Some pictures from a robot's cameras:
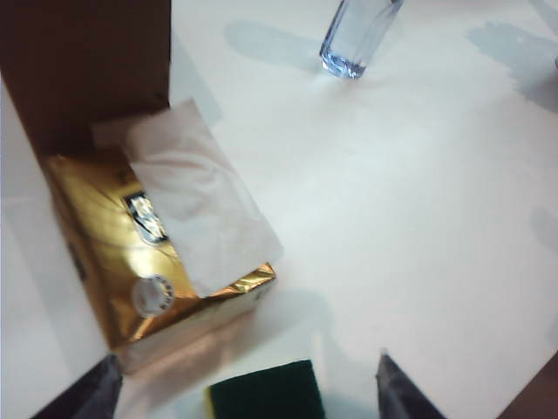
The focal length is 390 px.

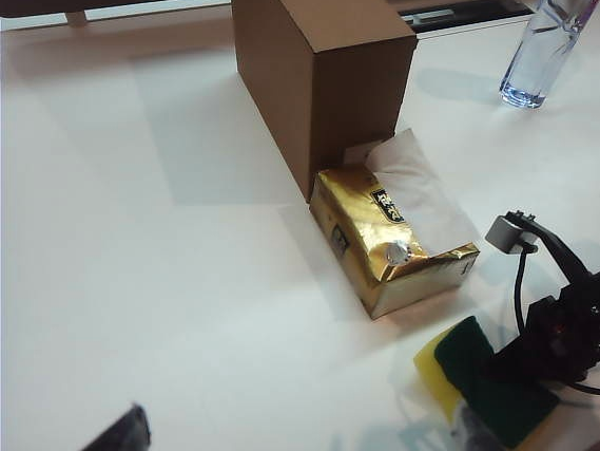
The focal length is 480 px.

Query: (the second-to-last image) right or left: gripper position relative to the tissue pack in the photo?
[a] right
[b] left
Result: a
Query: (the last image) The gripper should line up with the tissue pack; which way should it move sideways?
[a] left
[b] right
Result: b
